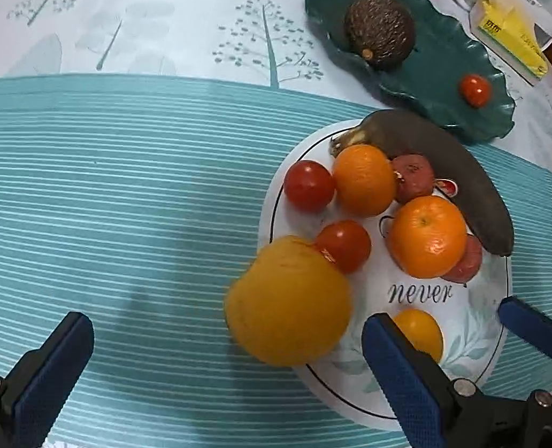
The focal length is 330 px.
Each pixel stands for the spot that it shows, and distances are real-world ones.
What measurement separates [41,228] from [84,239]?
0.028 meters

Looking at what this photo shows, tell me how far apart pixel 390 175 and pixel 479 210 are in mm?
85

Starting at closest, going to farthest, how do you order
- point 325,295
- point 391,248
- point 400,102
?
point 325,295
point 391,248
point 400,102

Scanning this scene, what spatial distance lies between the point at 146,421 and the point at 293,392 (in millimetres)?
72

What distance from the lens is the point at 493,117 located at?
0.258 m

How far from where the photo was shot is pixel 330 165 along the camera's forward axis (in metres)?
0.201

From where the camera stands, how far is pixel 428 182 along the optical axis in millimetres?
181

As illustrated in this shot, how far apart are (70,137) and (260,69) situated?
0.459 feet

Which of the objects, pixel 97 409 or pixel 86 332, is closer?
pixel 86 332

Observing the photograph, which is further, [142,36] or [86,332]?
[142,36]

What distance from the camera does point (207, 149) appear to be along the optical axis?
0.185m

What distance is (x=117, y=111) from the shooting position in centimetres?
18.1

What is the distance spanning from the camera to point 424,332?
14.6 cm

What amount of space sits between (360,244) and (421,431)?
103 millimetres

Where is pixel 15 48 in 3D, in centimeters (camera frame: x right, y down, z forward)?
(-21.4, -15.3, 18.4)

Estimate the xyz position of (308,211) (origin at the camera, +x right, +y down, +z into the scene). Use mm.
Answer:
(18, -6, 176)

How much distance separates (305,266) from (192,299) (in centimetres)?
6.3

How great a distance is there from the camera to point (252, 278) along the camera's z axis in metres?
0.122

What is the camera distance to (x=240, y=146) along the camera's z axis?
0.191 m

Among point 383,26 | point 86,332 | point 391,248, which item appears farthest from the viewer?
point 383,26

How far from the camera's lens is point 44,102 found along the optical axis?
0.563 feet

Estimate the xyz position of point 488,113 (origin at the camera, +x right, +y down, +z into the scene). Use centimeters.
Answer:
(21.5, -10.6, 26.3)
